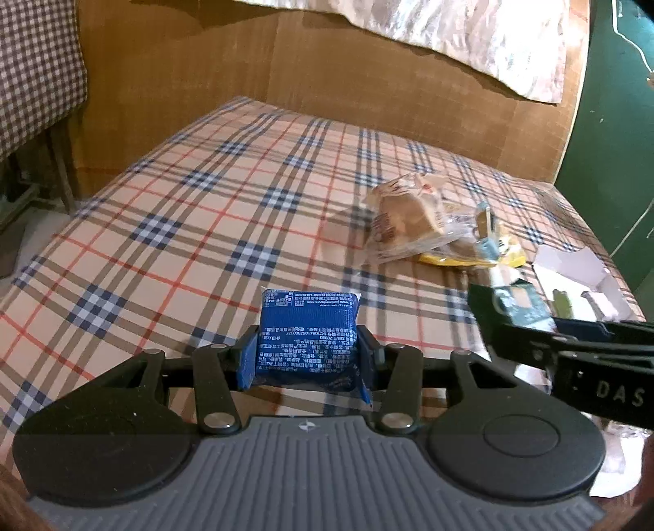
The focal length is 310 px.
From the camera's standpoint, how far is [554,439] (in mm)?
44

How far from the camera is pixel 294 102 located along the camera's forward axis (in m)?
0.749

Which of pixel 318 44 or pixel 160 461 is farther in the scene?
pixel 318 44

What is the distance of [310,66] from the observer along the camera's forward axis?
0.678 m

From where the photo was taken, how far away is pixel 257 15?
1.952 ft

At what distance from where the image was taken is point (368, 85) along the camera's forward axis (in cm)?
69.0

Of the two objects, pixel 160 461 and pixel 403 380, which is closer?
pixel 160 461

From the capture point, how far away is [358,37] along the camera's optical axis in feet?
1.978

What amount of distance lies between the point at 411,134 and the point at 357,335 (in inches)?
31.00

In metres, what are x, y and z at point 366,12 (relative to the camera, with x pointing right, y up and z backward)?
(0.116, 0.643, -0.546)

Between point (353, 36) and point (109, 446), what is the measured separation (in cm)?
85.3

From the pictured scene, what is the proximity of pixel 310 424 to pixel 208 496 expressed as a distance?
0.095 ft

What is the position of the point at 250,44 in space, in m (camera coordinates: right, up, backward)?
(-0.190, 0.624, -0.654)

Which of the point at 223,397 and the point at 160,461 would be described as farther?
the point at 223,397

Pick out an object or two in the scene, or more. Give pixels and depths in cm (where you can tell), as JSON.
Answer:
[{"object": "plaid tablecloth", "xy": [184, 204]}, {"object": "green packet", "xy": [521, 304]}, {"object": "cardboard wall", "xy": [368, 89], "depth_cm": 69.8}, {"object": "blue snack packet", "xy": [309, 323], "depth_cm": 13.5}, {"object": "open white box", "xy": [581, 281]}]

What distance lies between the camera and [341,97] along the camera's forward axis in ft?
2.374

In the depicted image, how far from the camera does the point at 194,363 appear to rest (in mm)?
88

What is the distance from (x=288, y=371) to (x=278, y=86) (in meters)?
0.821
